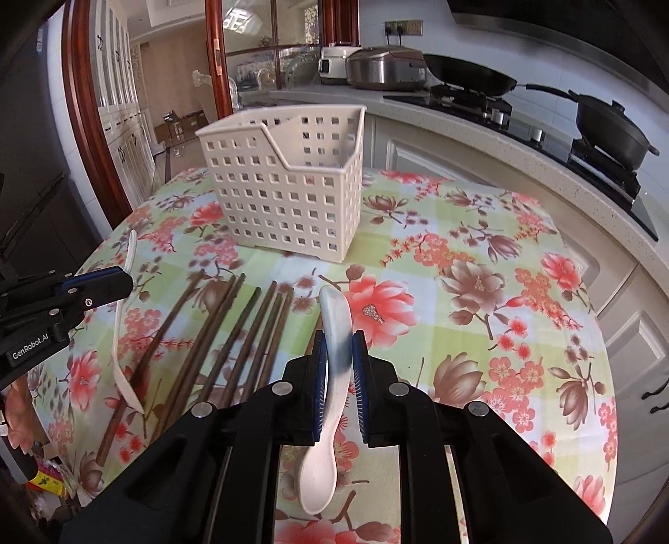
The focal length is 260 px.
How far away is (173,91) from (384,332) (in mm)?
6117

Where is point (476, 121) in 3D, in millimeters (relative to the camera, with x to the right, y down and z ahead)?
(329, -363, 460)

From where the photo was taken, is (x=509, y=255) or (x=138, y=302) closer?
(x=138, y=302)

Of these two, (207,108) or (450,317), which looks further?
(207,108)

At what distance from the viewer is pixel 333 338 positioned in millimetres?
117

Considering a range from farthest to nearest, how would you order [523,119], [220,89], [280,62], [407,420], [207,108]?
[207,108] → [280,62] → [220,89] → [523,119] → [407,420]

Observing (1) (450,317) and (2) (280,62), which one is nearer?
(1) (450,317)

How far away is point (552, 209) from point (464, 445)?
1.604 feet

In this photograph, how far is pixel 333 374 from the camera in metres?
0.119

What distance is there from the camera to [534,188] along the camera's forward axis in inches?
13.88

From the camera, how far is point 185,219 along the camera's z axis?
1.177ft

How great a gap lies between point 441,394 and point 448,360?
31mm

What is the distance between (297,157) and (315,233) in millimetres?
95

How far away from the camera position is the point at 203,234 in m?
0.325

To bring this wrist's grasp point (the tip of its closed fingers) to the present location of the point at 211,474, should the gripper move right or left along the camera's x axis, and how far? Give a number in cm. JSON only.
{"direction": "left", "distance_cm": 3.4}

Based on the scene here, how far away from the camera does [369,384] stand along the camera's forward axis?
0.083m

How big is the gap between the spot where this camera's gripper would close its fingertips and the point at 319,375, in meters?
0.040

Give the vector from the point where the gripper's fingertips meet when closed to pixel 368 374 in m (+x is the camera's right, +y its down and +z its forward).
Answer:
(0.011, -0.001, -0.041)

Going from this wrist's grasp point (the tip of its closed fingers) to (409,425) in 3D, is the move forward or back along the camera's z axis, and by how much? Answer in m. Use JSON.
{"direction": "back", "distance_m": 0.067}

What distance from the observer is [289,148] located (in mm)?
250

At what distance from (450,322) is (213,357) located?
21.6 centimetres

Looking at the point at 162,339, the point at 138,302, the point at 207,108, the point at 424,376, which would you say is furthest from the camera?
the point at 207,108

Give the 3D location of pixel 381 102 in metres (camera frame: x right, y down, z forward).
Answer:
(0.119, -0.460, 0.565)

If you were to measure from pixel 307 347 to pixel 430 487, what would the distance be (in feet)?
0.555

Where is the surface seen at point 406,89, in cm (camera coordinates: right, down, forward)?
(28.7, -76.8, 83.2)

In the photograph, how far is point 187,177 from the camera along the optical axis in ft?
1.607

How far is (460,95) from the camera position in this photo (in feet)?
1.864
